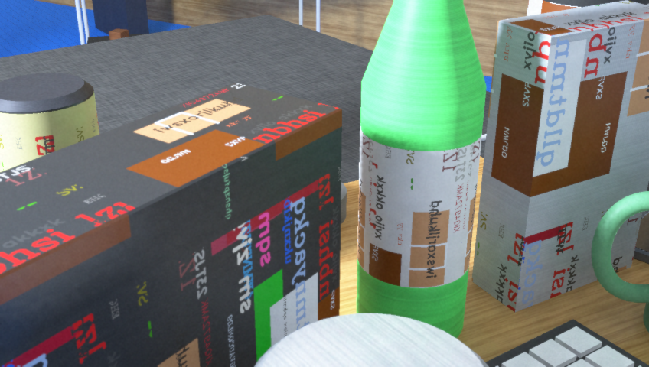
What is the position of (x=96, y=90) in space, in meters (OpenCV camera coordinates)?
(-0.235, -0.096, 0.794)

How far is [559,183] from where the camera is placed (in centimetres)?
41.3

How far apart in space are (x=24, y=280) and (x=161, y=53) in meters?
0.747

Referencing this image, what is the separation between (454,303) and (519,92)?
0.115m

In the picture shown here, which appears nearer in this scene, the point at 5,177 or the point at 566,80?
the point at 5,177

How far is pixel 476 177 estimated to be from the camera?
1.250ft

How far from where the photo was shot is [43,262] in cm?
20.8

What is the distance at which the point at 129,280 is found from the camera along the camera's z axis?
237 millimetres

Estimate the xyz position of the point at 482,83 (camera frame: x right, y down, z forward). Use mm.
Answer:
(74, -47, 361)

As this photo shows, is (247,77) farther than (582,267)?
Yes

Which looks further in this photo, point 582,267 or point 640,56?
point 582,267

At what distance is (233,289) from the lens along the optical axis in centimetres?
28.3

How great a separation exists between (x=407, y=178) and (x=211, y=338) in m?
0.130

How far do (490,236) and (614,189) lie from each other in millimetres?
76

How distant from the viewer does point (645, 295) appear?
1.348ft

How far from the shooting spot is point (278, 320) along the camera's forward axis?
0.314 metres

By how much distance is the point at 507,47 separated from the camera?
1.297ft
